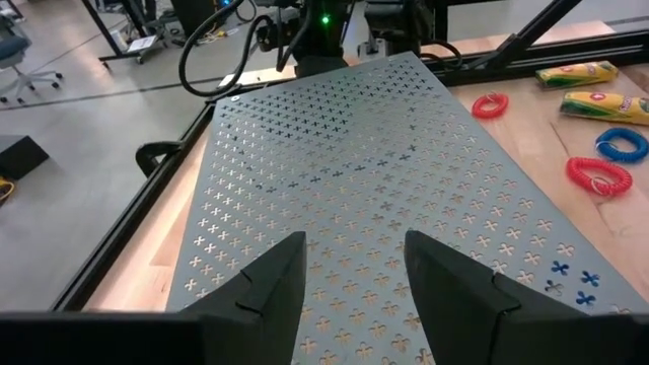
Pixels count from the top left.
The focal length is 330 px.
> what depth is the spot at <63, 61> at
Roughly 476.2 cm
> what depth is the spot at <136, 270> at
Roughly 38.2 cm
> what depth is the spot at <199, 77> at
Roughly 331.4 cm
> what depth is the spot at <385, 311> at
Roughly 15.0 cm
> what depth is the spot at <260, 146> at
Roughly 27.0 cm
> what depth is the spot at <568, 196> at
Roughly 33.4 cm
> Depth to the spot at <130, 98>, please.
Roughly 329.3 cm
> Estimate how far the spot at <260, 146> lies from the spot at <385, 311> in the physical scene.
Roughly 17.1 cm
